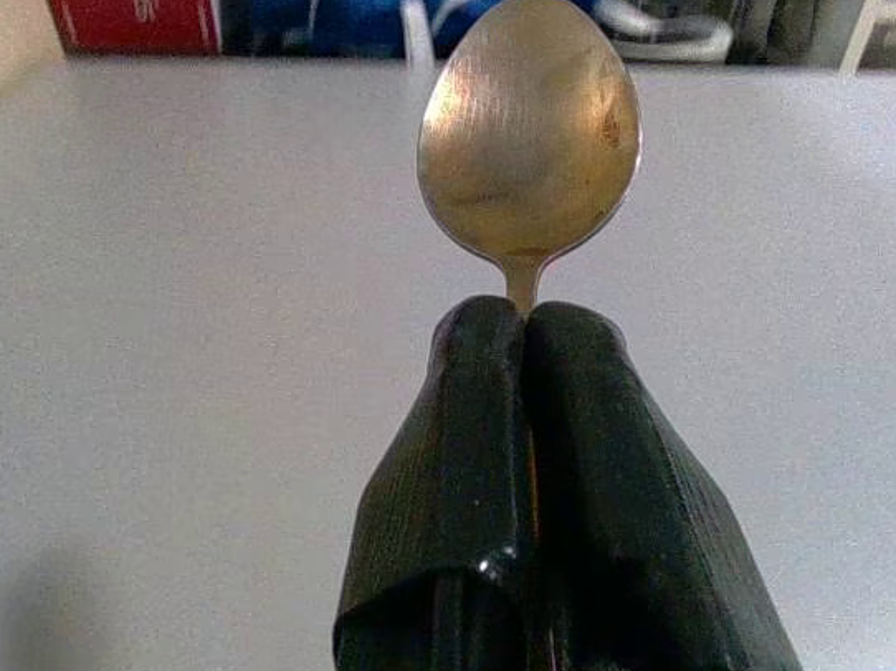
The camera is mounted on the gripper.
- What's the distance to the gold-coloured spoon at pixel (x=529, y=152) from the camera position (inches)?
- Estimated at 5.2 inches.
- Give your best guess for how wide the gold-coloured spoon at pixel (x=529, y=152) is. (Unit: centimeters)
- Around 4.6 centimeters, I'd say.
